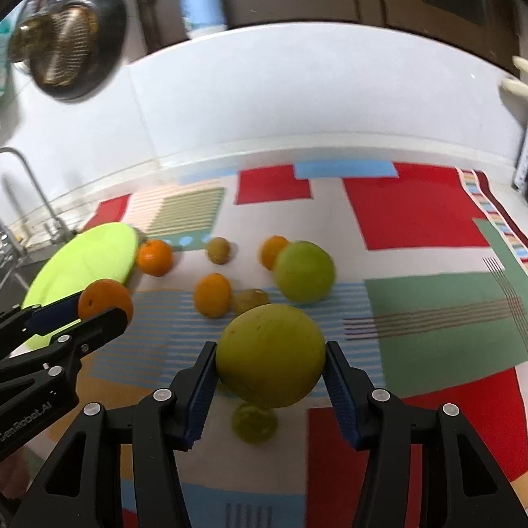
To grasp the big yellow-green citrus, the gripper must open about 4.7 centimeters.
Between the big yellow-green citrus and the plate, the one more in the foreground is the big yellow-green citrus.
